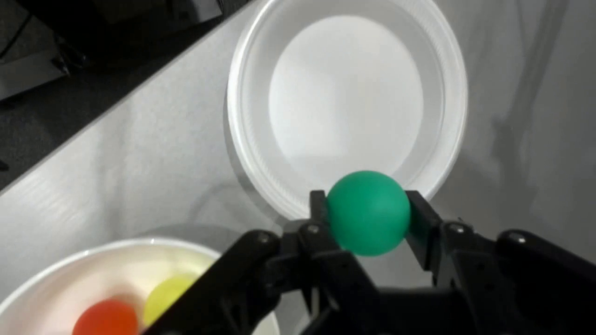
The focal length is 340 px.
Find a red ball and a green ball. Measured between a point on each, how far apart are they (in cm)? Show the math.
Red ball: pixel (108, 319), depth ≈ 23.4 cm
Green ball: pixel (367, 198), depth ≈ 14.3 cm
Offset in the image plane ≈ 18.3 cm
Depth offset = 23.4 - 14.3 = 9.1 cm
Total distance = √(offset in the image plane² + depth offset²) = √(18.3² + 9.1²) = 20.4 cm
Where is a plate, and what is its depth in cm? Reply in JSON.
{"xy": [348, 83], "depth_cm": 30.8}
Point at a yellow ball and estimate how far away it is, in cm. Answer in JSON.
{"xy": [170, 289], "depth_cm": 24.1}
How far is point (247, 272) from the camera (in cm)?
10.1
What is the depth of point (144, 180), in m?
0.27
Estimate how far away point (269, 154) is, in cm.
28.4
